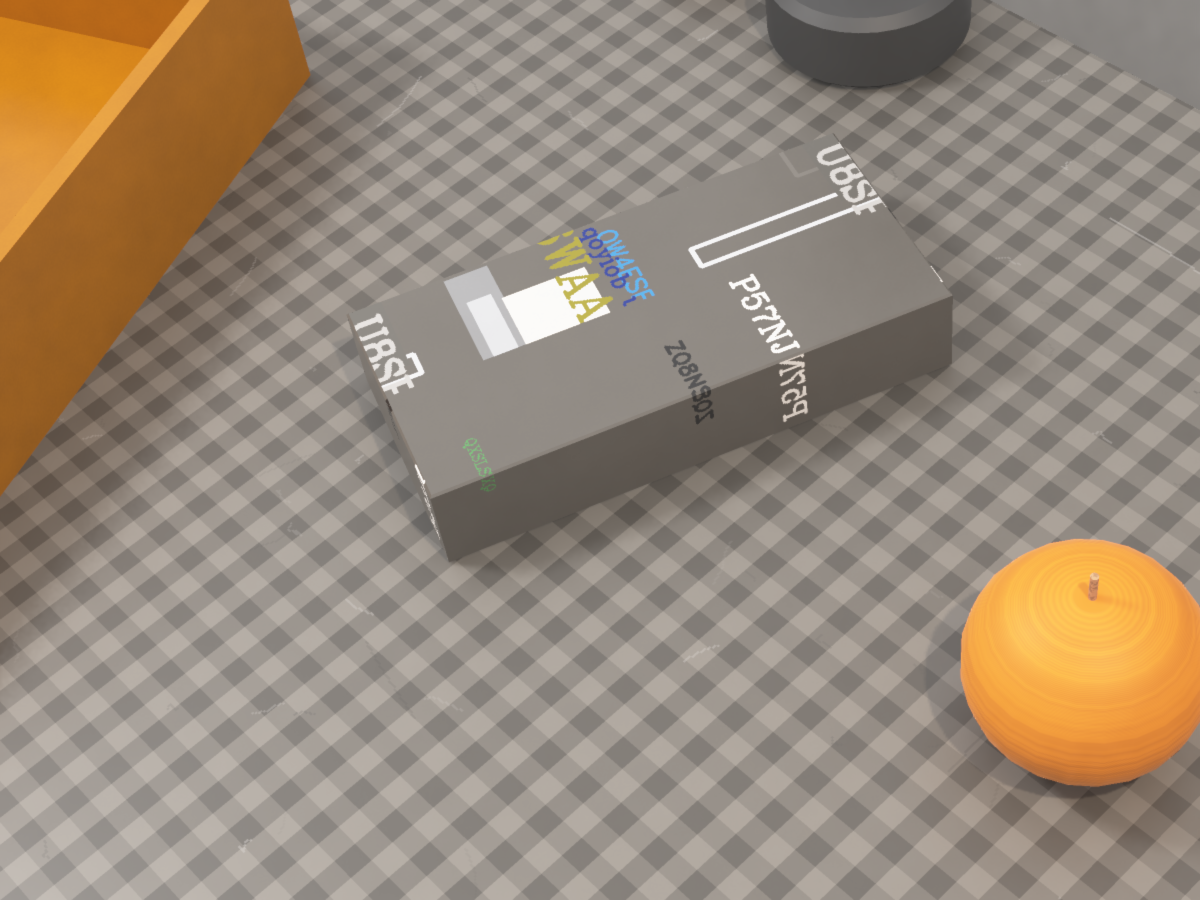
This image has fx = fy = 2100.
At what distance from the camera does the spot at pixel column 335, row 59 appear? In centimetres, please. approx. 87.9cm
quick q: the spot at pixel column 823, row 150 under 100cm from the cam? Reply YES or NO. YES
Tell me the distance between the box seen at column 650, row 342 and the spot at pixel column 594, row 69. In centimetres, please. approx. 19.0cm
I'm wondering how far the spot at pixel column 345, row 617 is from the spot at pixel column 1052, row 744. In centimetres, please. approx. 23.9cm
Please give distance of the spot at pixel column 299, row 84 from the spot at pixel column 335, row 59. In centimetres, please. approx. 2.1cm
how far away is the spot at pixel column 823, row 150 from the spot at pixel column 113, row 51
In centimetres, please. approx. 32.6cm
What's the range from the camera to the spot at pixel column 299, row 84? In centimetres, please. approx. 86.8cm
